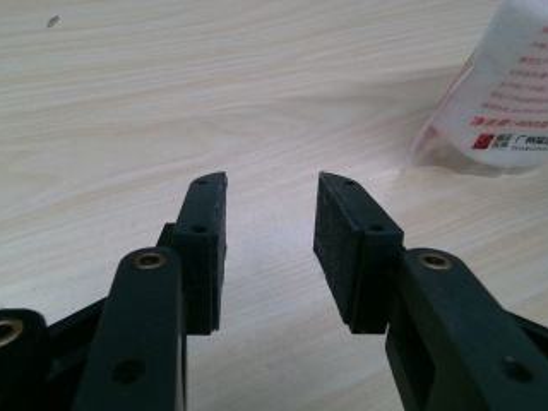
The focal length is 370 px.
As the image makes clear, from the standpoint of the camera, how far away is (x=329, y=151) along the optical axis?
8.06 inches

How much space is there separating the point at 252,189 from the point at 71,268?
0.09m

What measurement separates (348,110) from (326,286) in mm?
117

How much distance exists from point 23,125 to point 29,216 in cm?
6.1

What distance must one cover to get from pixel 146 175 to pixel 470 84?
0.15 metres

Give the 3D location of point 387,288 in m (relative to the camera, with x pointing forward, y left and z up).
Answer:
(0.084, -0.025, -0.018)

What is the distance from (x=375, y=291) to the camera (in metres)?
0.08

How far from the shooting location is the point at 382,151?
0.21 metres

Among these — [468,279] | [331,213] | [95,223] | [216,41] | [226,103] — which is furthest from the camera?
[216,41]

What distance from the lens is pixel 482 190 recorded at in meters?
0.20

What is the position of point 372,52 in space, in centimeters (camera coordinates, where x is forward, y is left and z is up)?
(26.8, -6.9, 10.9)

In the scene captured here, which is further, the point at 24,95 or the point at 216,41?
the point at 216,41

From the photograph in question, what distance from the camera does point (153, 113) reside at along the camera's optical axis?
0.20m

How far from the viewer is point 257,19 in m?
0.28

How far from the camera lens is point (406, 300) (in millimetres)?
72

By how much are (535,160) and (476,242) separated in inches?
2.41

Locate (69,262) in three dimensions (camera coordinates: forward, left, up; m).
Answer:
(0.147, 0.085, -0.024)

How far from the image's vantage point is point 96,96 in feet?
0.68

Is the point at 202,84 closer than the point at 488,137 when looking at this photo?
No

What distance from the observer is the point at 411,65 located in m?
0.26

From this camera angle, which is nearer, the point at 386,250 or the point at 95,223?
the point at 386,250

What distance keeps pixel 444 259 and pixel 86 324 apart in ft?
0.23

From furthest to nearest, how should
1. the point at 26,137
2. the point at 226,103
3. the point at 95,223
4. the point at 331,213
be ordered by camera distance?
1. the point at 226,103
2. the point at 26,137
3. the point at 95,223
4. the point at 331,213
